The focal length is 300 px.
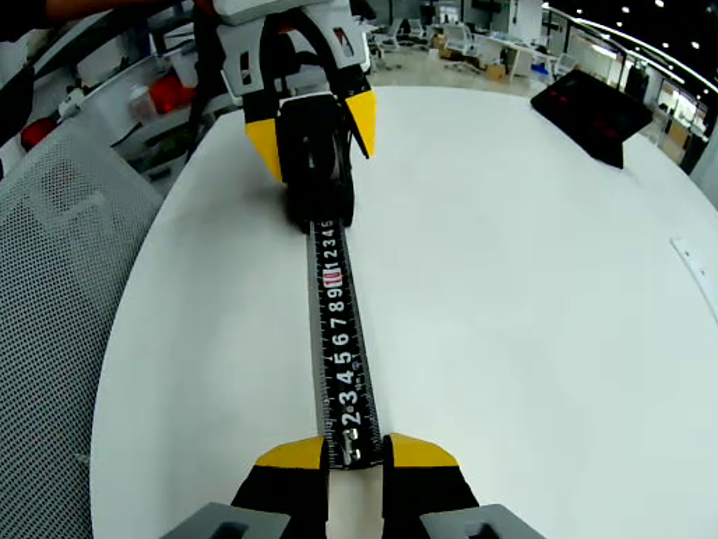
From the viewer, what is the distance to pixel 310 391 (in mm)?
134

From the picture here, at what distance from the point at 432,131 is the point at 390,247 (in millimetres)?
204

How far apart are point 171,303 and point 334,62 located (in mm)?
199

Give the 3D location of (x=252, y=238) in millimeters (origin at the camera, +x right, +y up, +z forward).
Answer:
(-79, 24, 209)

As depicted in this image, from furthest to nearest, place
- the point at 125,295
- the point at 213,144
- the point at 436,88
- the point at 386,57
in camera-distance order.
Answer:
the point at 386,57 → the point at 436,88 → the point at 213,144 → the point at 125,295

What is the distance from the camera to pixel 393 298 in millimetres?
168

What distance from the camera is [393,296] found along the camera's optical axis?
168mm

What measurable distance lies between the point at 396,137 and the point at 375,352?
0.821ft

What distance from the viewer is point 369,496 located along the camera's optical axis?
100 mm

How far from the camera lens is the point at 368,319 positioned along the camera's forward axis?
0.16 meters

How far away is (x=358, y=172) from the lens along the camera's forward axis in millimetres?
258

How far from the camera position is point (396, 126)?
0.33 meters

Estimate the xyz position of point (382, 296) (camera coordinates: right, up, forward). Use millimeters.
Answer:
(13, -16, 169)

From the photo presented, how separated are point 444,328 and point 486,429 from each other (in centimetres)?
5.9

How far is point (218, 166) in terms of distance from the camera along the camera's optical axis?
29.8 centimetres

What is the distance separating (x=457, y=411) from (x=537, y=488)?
0.06 meters

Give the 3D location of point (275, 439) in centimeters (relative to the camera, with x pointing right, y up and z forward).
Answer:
(-3.9, -7.9, 11.8)

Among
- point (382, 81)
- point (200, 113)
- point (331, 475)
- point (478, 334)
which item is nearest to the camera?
point (331, 475)

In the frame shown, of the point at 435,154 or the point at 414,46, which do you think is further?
the point at 414,46

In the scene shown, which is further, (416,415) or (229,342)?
(229,342)

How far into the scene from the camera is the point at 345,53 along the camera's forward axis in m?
0.16

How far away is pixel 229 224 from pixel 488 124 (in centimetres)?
34.4

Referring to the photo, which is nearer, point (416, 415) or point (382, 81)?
point (416, 415)
